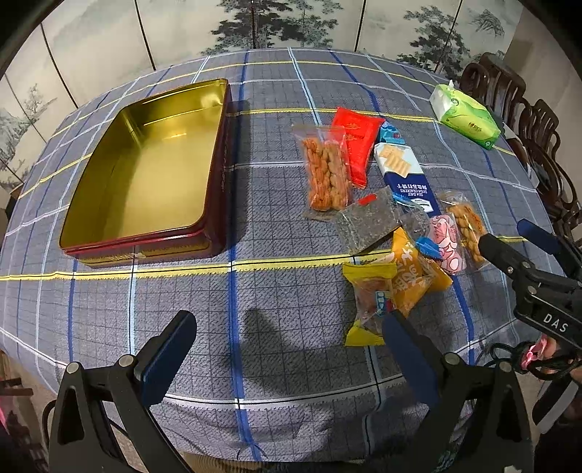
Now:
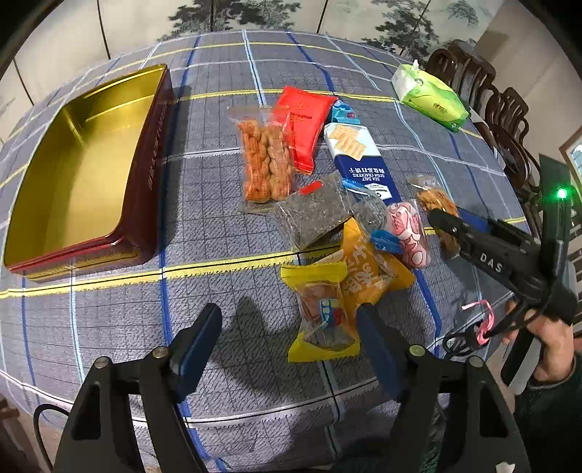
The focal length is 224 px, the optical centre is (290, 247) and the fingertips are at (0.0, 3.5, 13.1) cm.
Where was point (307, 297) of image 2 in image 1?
[365, 289]
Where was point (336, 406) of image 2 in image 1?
[378, 393]
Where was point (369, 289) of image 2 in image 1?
[413, 288]
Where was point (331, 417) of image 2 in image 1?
[372, 404]
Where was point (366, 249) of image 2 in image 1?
[412, 253]
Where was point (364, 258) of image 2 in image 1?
[411, 260]
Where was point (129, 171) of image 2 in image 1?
[209, 173]
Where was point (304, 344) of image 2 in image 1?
[359, 330]
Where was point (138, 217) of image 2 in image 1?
[213, 213]
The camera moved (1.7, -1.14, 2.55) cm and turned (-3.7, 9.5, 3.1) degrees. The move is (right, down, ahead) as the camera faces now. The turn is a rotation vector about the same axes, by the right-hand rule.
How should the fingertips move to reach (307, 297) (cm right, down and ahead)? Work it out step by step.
Match in image 1: (365, 289)
Lens distortion: small
Corrected for the turn = (365, 289) rotated by (3.7, -9.5, -3.1) degrees = (327, 270)
Disparity in y = 270 - 297 = -27 px
Pixels from centre = 270 - 247 = 23 px
Depth = (focal length * move down - pixels from centre * move ahead) / disparity = (224 * (-1.14) - 23 * 2.55) / (-27) = (-255.36 - 58.65) / (-27) = -314.01 / (-27) = 11.6 cm
Right of the camera = (x - centre x) * depth / focal length = (307 - 290) * 11.6 / 224 = 0.9 cm
Down from the camera = (y - centre y) * depth / focal length = (297 - 247) * 11.6 / 224 = 2.6 cm
From the fingertips = (right, down, depth) - fingertips = (0.9, 2.6, 11.6) - (0.0, 3.5, 13.1) = (0.9, -0.9, -1.5) cm
Between the fingers? maybe
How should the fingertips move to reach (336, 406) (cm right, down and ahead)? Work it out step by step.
Match in image 1: (378, 393)
Lens distortion: noticeable, but triangulation still works here
Corrected for the turn = (378, 393) rotated by (3.7, -9.5, -3.1) degrees = (342, 363)
Disparity in y = 363 - 406 = -43 px
Pixels from centre = 363 - 247 = 116 px
Depth = (focal length * move down - pixels from centre * move ahead) / disparity = (224 * (-1.14) - 116 * 2.55) / (-43) = (-255.36 - 295.8) / (-43) = -551.16 / (-43) = 12.8 cm
Right of the camera ~ 3.3 cm
Down from the camera ~ 11.3 cm
From the fingertips = (right, down, depth) - fingertips = (3.3, 11.3, 12.8) - (0.0, 3.5, 13.1) = (3.3, 7.8, -0.3) cm
Between the fingers? no
